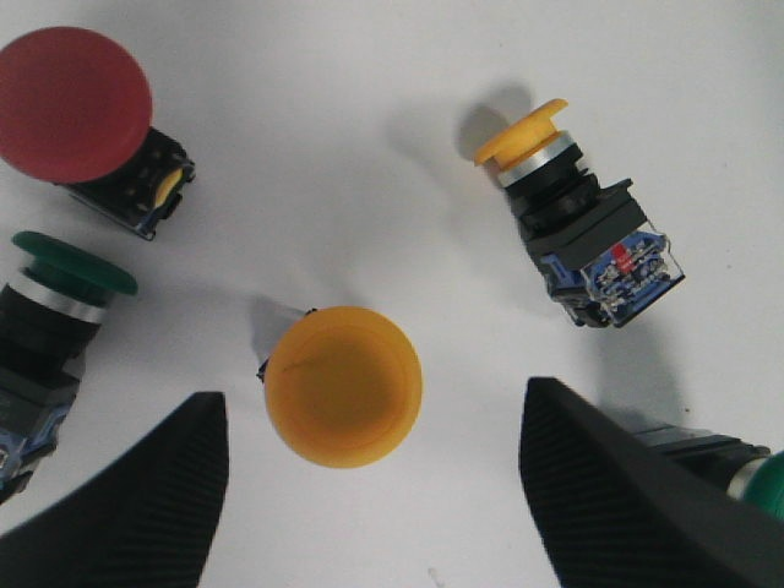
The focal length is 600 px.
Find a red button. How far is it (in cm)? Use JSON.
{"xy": [75, 91], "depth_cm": 15.0}
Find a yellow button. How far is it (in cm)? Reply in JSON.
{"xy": [344, 373], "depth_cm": 14.6}
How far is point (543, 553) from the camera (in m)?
0.227
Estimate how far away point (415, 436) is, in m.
0.224
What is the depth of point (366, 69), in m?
0.238
